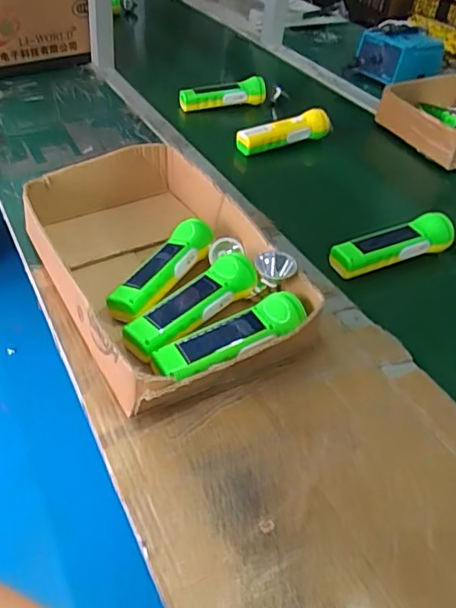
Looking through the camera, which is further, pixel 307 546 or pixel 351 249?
pixel 351 249

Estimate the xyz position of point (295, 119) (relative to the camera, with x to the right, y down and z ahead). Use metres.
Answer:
(0.117, -0.323, 0.957)

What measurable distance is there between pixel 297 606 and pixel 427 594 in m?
0.101

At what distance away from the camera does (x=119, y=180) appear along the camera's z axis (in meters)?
0.756

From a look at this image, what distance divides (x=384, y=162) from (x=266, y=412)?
655 mm

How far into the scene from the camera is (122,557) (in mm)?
1092

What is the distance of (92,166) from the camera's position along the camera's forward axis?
28.58 inches

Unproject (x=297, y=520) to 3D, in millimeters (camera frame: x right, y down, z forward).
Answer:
(56, 178, 475)

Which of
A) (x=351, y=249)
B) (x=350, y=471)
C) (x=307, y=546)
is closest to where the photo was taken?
(x=307, y=546)

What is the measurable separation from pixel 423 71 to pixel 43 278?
0.949 metres

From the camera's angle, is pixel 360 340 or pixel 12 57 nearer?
pixel 360 340

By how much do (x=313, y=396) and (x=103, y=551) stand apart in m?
0.755

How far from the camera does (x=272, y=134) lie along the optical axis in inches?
36.38

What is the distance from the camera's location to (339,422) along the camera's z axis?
55.0 centimetres

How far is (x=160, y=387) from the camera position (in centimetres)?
48.0

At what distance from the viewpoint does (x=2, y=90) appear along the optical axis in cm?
102.3

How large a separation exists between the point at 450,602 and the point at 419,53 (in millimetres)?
1038

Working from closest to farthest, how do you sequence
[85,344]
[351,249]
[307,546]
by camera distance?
[307,546] → [85,344] → [351,249]

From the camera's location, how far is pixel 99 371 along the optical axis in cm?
56.6

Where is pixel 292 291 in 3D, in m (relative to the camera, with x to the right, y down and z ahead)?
(0.068, -0.015, 0.604)

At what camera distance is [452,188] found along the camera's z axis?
973 mm

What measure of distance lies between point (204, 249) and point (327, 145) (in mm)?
516
